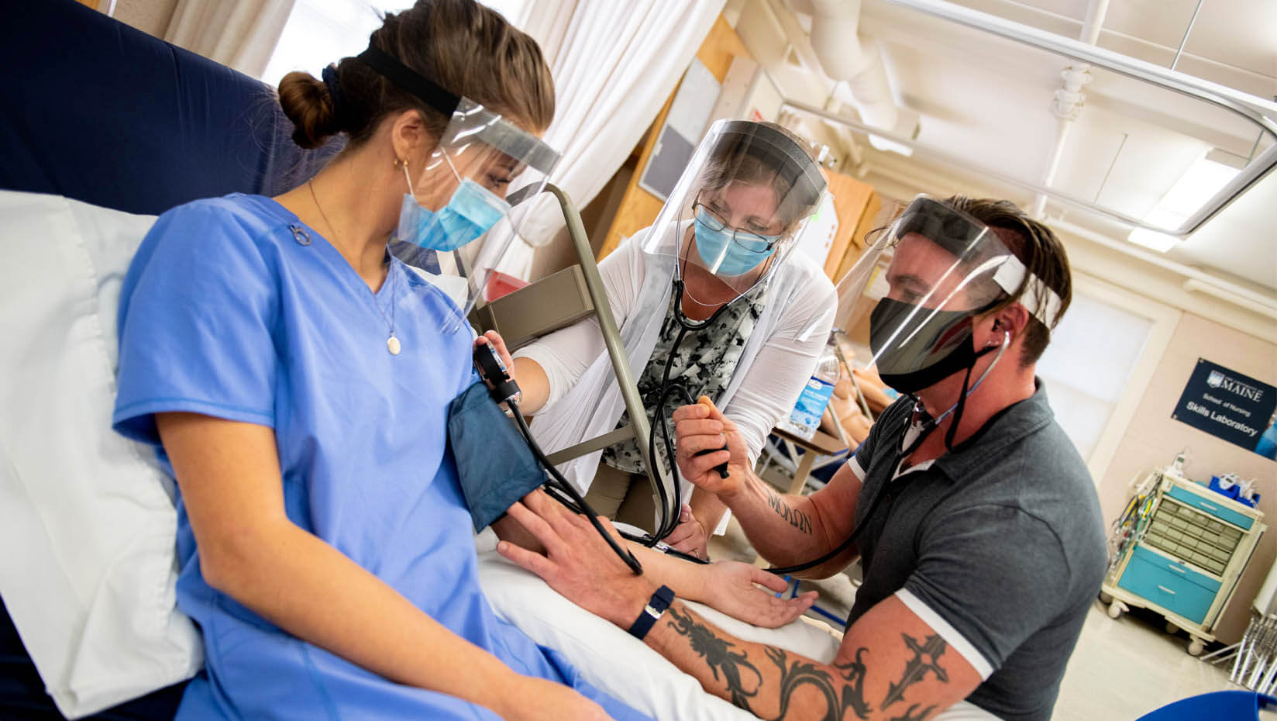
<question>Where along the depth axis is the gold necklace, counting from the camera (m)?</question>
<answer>0.857</answer>
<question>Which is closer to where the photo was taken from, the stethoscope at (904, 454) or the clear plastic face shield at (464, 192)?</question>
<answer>clear plastic face shield</answer>
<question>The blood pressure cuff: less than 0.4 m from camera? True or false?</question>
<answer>False.</answer>
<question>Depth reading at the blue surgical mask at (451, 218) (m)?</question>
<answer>0.789</answer>
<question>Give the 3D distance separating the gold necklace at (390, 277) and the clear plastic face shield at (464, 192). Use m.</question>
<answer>0.135</answer>
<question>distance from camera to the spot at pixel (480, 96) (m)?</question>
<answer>0.780</answer>
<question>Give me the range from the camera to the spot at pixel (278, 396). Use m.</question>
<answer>0.697</answer>
